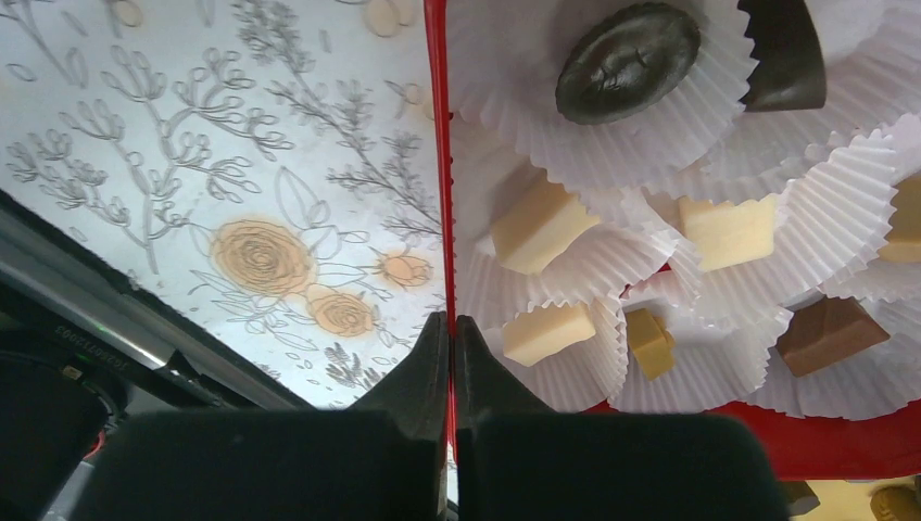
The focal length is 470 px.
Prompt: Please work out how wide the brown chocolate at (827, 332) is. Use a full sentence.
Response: The physical width of the brown chocolate at (827, 332) comes out to 2.4cm.

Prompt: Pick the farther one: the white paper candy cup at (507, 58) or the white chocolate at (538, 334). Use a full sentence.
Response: From the camera's viewpoint, the farther of the white paper candy cup at (507, 58) and the white chocolate at (538, 334) is the white chocolate.

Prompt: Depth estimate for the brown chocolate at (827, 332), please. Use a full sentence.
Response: The brown chocolate at (827, 332) sits 18.5cm from the camera.

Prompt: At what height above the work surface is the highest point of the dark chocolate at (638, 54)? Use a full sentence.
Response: Measured up from the work surface, the highest point of the dark chocolate at (638, 54) is at 2.2cm.

